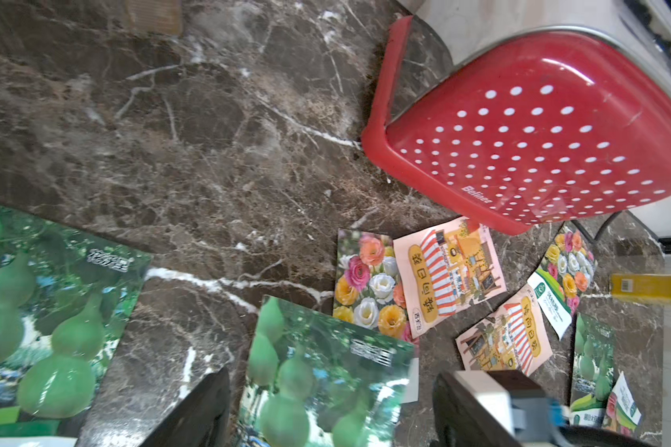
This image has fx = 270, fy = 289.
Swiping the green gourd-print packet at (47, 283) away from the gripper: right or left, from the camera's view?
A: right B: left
B
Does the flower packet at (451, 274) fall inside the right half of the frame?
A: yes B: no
A
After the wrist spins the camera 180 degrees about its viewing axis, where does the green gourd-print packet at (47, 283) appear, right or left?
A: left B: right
B
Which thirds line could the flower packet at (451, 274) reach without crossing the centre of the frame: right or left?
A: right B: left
A
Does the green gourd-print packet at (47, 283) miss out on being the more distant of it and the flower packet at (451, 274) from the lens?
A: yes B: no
A
